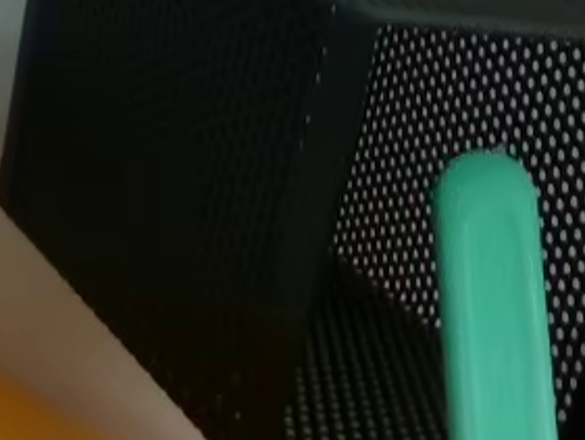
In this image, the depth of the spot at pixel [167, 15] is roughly 0.201 m.
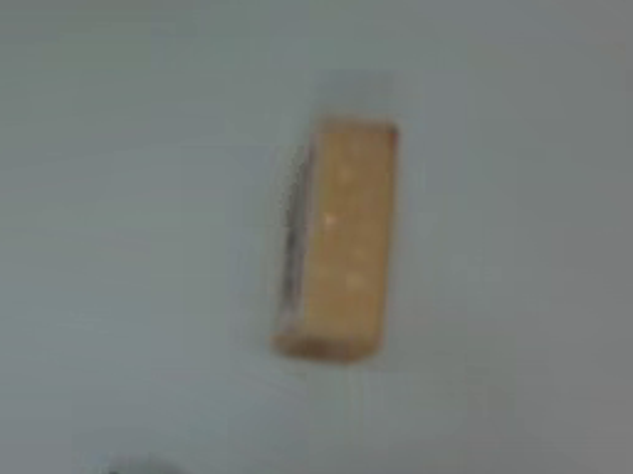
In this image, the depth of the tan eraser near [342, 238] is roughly 0.203 m.
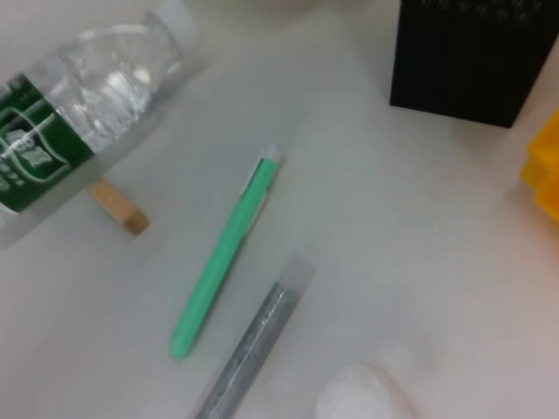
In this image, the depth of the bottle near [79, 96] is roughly 0.291 m.
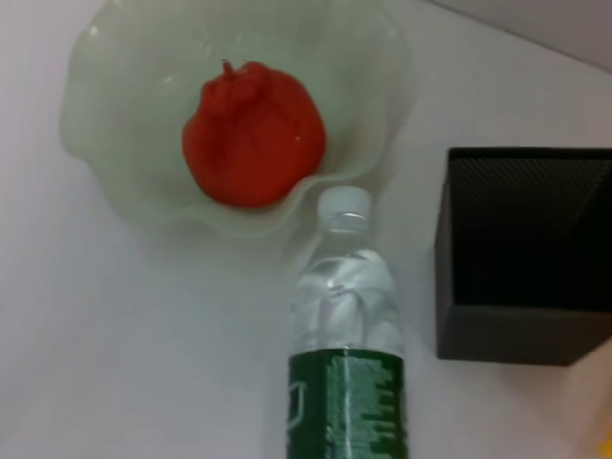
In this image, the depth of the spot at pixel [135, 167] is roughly 0.367 m.
